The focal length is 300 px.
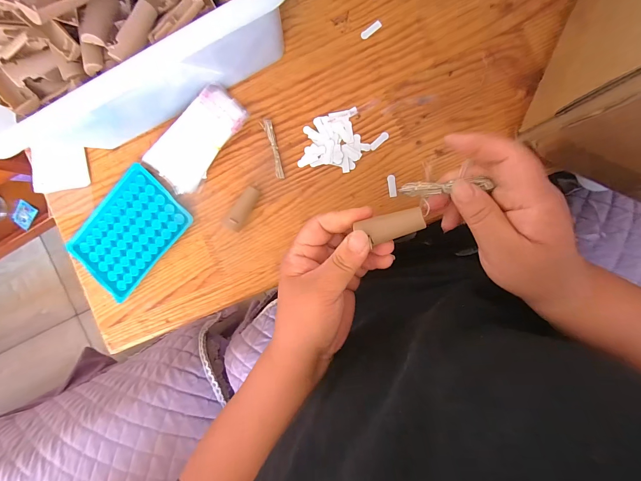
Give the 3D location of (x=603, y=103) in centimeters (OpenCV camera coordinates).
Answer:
(17.7, -8.6, 18.7)

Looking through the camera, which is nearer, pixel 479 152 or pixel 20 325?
pixel 479 152

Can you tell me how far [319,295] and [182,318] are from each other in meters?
0.211

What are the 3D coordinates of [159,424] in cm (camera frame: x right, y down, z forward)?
(-26.0, 29.7, 48.8)

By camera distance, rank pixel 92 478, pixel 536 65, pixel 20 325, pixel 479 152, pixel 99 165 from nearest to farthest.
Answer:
1. pixel 479 152
2. pixel 536 65
3. pixel 99 165
4. pixel 92 478
5. pixel 20 325

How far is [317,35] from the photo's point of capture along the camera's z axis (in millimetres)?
304

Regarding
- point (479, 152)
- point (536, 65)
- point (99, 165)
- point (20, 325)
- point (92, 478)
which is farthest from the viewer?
point (20, 325)

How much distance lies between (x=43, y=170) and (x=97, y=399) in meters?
0.430

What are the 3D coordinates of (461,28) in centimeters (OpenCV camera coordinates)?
(13.8, -20.9, 29.1)

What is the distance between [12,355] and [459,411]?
1.442m

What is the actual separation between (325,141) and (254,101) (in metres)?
0.088

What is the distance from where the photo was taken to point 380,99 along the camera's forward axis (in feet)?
0.994

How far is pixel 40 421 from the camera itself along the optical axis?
1.915 feet

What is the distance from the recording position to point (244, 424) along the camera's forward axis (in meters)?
0.246

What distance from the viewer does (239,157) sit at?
32.4cm

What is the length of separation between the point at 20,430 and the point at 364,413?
2.530 feet

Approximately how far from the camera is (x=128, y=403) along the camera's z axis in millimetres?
508

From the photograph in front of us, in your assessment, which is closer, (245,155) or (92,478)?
(245,155)

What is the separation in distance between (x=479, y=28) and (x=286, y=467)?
40.6cm

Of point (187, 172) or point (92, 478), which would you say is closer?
point (187, 172)

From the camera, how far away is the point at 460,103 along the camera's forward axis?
0.296 m

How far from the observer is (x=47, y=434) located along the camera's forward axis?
1.759 feet

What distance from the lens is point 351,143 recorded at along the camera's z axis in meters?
0.308
